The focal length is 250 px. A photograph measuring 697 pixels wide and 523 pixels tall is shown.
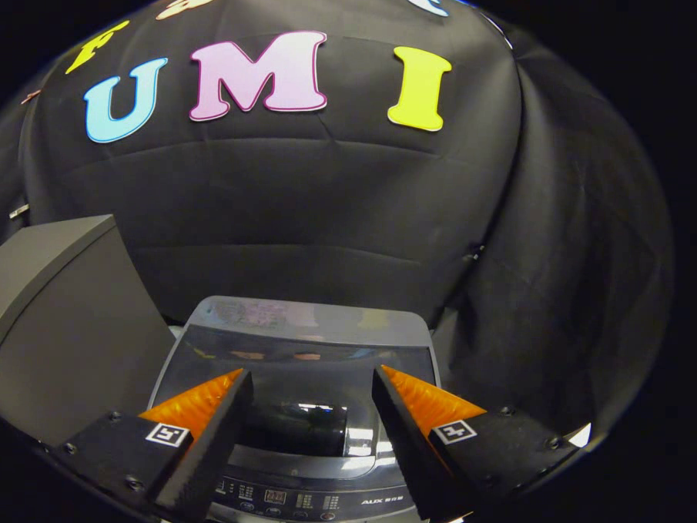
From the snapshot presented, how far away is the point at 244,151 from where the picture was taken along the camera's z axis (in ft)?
1.849

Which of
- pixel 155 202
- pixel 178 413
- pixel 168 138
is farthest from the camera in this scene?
pixel 155 202

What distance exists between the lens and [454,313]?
3.034 feet

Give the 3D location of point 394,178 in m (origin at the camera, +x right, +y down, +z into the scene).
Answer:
(0.138, -0.272, 0.668)

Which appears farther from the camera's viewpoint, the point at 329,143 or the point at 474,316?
the point at 474,316

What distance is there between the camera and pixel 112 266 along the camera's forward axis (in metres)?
0.191

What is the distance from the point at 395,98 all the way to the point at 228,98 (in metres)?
0.444

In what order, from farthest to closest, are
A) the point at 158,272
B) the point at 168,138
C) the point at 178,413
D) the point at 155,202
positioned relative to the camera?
the point at 158,272 > the point at 155,202 > the point at 168,138 > the point at 178,413

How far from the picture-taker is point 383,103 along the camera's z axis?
0.528 meters

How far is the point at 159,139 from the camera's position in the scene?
18.56 inches

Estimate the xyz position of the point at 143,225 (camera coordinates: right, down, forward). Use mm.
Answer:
(-690, -154, 624)

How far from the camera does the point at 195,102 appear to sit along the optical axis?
1.426ft

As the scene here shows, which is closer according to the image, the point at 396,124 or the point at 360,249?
the point at 396,124

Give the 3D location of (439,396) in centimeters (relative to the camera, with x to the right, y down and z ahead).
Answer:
(5.0, 7.8, 10.4)

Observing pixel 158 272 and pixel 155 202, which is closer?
pixel 155 202

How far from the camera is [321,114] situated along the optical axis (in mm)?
532

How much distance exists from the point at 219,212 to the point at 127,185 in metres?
0.372

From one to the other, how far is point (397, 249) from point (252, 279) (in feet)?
1.662

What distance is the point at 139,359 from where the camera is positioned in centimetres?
22.0

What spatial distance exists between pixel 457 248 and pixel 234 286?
2.684ft

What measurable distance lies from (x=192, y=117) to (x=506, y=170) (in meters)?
0.991

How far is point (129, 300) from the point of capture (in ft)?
0.727

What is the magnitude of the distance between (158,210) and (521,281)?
1.178 metres
